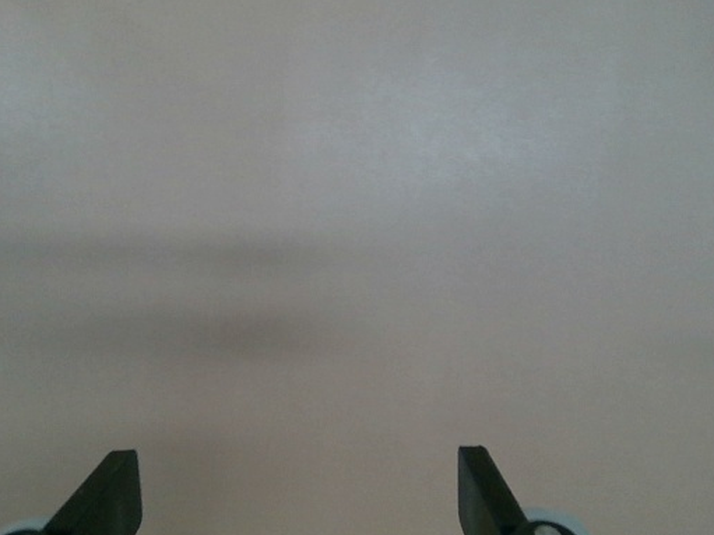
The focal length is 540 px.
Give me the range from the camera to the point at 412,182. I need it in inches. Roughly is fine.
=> 22in.
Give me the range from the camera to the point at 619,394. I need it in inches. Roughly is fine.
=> 24in.
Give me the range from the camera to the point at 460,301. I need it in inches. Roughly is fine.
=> 23in.
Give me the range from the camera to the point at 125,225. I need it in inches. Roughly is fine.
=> 22in.
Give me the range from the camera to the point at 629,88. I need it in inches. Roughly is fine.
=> 22in.
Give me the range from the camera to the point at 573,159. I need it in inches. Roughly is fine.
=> 22in.
